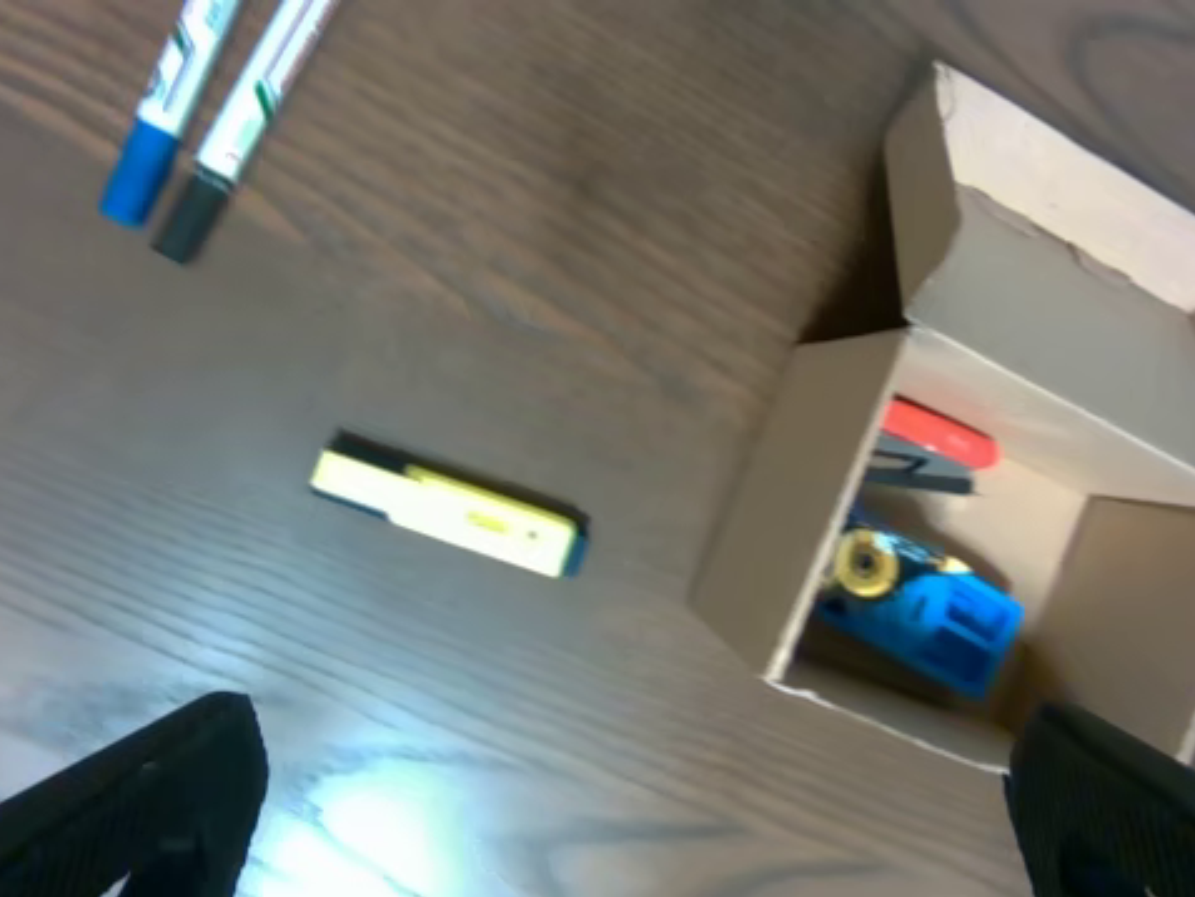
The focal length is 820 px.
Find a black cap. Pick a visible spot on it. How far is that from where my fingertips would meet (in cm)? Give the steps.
Where the fingertips would meet: at (621, 740), depth ≈ 9.5 cm
Black cap: at (204, 199), depth ≈ 31.2 cm
Forward = object depth − fingertip depth = 31.2 − 9.5 = 21.7 cm
Right of the fingertips ≈ -16.3 cm
Down from the fingertips ≈ -13.1 cm
Distance = √(forward² + right² + down²) = √(21.7² + (-16.3)² + (-13.1)²) = 30.1 cm
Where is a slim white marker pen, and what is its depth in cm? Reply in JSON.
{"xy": [281, 53], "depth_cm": 31.3}
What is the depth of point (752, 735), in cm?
39.5
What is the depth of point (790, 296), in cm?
38.3
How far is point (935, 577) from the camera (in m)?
0.378
